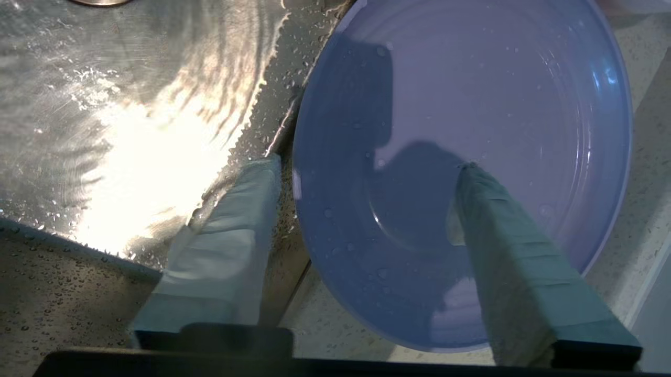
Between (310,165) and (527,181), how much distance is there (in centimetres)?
13.6

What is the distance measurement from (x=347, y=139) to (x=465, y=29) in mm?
82

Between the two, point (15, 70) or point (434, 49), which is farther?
point (15, 70)

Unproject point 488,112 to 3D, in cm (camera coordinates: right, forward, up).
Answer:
(8.5, 19.1, 4.4)

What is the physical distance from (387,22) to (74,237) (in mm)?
307

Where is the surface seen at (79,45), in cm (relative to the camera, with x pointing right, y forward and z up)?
(-22.3, 28.9, 12.5)

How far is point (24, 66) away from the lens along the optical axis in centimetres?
29.2

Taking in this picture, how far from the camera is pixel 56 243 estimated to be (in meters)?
0.286

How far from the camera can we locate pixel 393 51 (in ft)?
0.534

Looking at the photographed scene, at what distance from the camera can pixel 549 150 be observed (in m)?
0.203

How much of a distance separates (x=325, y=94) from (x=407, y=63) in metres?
0.046

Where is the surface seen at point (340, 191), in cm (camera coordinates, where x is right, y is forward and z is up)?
(0.1, 17.0, -0.1)

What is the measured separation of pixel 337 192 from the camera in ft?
0.554

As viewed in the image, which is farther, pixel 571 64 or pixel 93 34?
pixel 93 34

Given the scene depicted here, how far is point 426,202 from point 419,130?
4.0cm

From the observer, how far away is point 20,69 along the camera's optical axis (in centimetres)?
29.2

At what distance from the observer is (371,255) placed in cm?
18.0

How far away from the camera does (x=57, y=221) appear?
0.940ft

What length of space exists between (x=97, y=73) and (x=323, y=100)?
9.75 inches

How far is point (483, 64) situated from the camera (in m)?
0.181

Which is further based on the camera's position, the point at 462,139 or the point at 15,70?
the point at 15,70
